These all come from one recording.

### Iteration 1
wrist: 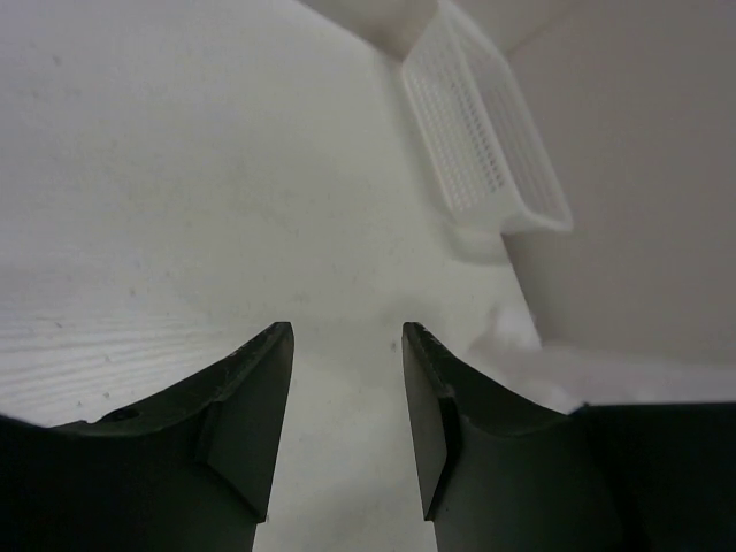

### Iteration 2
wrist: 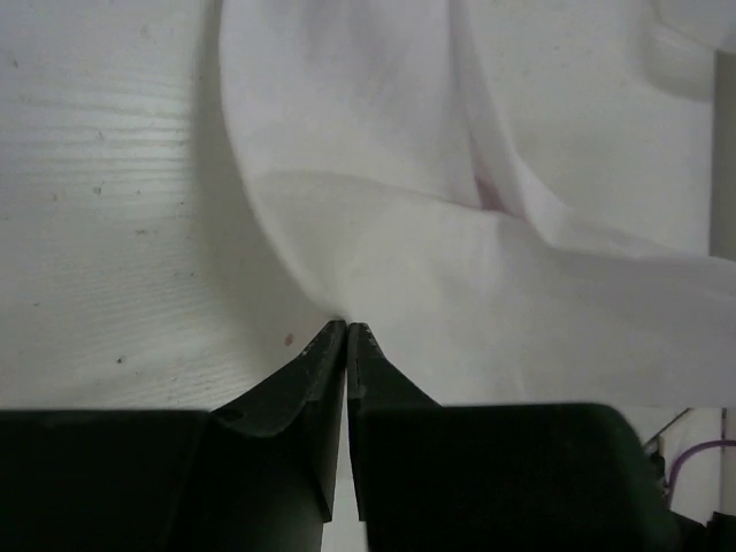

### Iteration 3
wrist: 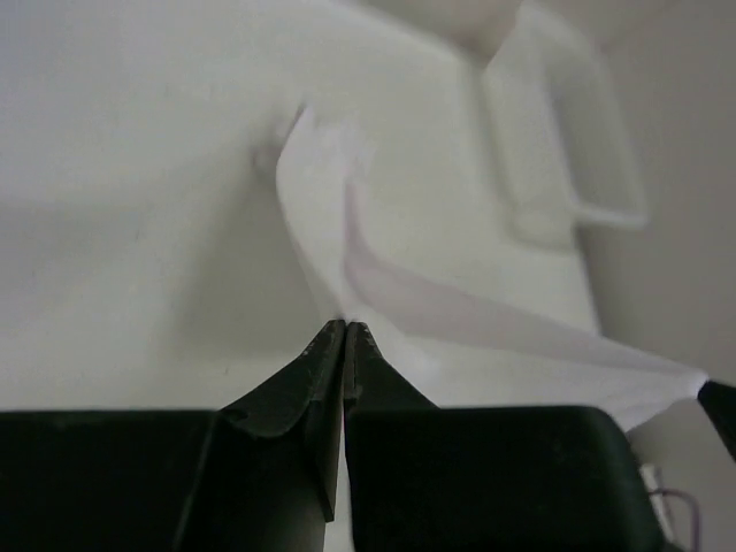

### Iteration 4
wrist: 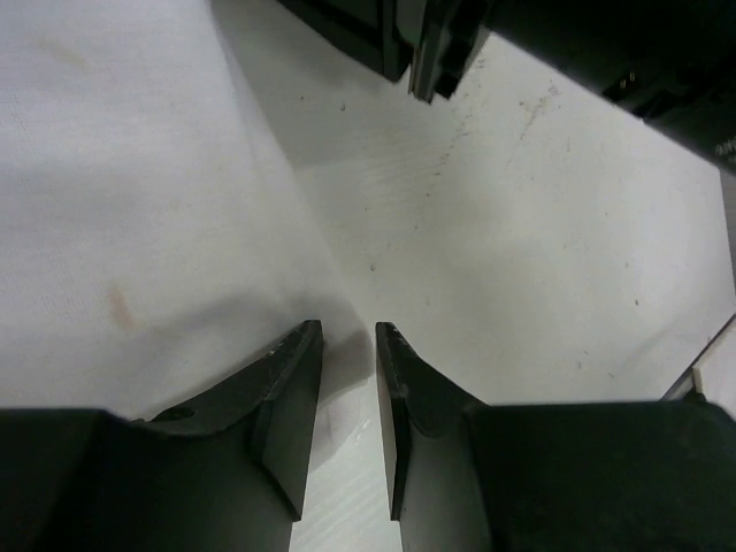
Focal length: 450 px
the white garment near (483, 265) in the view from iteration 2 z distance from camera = 26.8 cm.
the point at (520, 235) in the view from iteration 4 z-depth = 24.1 cm.
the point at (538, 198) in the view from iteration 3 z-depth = 66.0 cm.
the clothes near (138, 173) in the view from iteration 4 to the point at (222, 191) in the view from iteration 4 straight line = 2.5 cm.
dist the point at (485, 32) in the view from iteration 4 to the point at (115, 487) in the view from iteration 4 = 13.4 cm.
